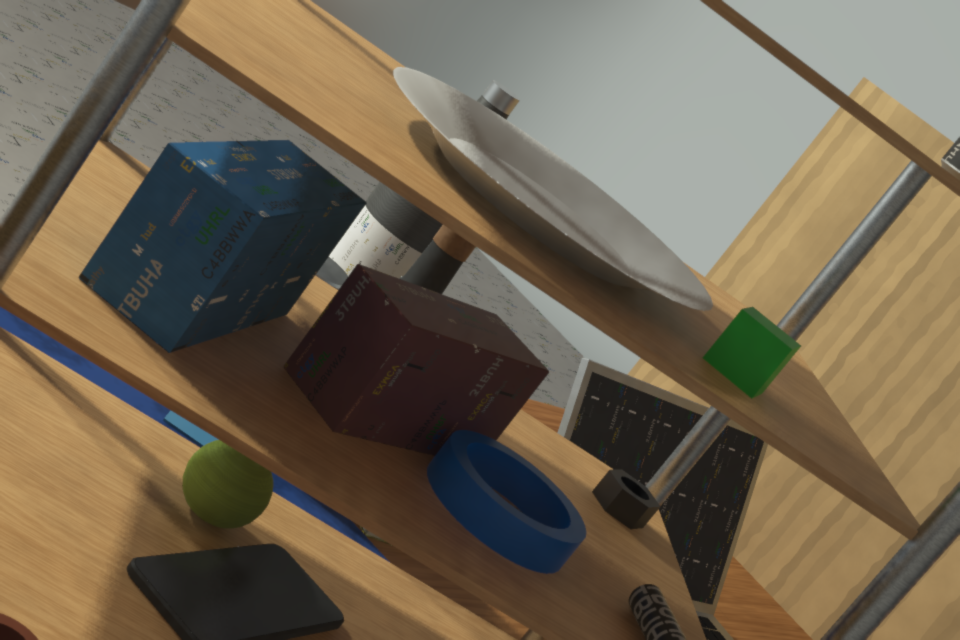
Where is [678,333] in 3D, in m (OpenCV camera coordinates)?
(0.110, 0.008, 0.867)

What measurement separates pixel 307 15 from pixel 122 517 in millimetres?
335

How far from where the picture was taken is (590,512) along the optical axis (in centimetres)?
103.9

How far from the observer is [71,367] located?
1123 mm

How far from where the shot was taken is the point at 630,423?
1.38 metres

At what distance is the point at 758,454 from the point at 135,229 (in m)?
0.87

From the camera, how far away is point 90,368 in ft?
3.74

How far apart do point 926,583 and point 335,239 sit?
3.126 ft

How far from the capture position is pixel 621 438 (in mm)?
1372

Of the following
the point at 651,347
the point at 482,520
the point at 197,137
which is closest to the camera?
the point at 651,347

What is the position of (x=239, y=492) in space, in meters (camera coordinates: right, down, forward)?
(-0.157, 0.113, 1.017)

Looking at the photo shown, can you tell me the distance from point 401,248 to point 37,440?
456 mm

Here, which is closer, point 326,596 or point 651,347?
point 651,347

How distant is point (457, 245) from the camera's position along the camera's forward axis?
115.8cm

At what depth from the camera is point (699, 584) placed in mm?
1503

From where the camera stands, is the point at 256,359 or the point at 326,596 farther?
the point at 326,596

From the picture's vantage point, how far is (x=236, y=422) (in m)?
0.80
